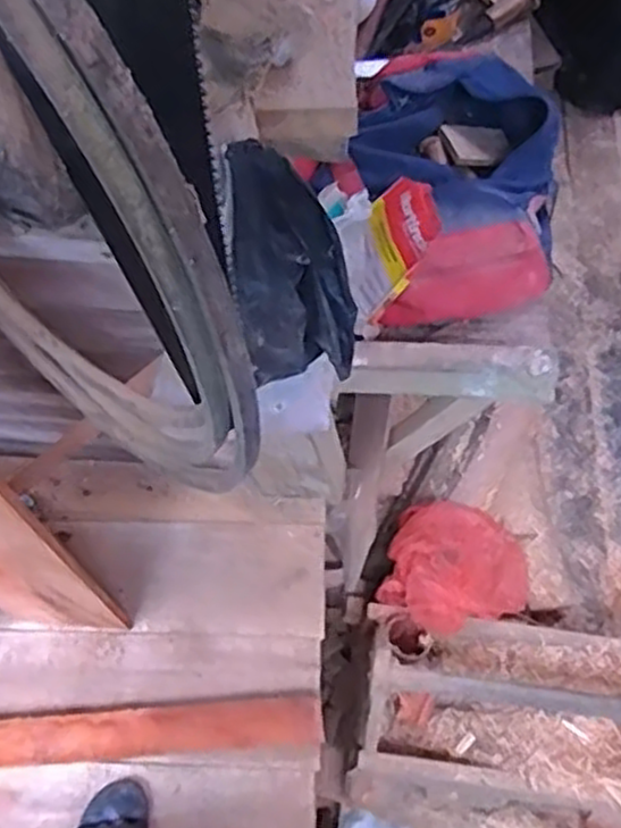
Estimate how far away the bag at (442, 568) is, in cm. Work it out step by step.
Endpoints: (375, 593), (529, 593)
Actual size ≈ 26.3 cm
Apparent size = 529 − 375 = 154 px
Focal length ≈ 840 px
Distance = focal length × actual size / apparent size = 840 × 26.3 / 154 = 143.5 cm
